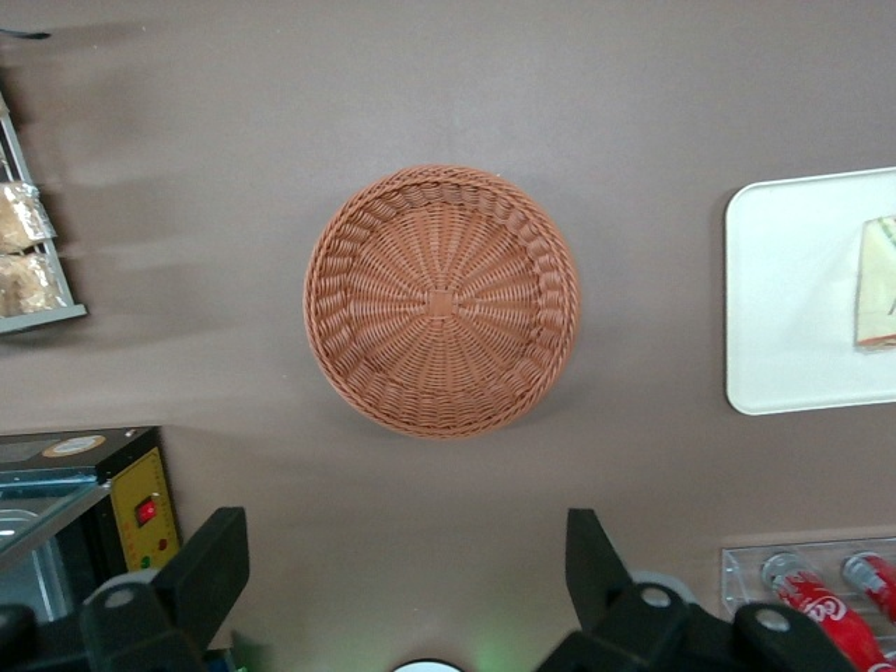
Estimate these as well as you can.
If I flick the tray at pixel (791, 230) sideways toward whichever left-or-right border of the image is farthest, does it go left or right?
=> left
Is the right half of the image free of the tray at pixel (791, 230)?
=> no
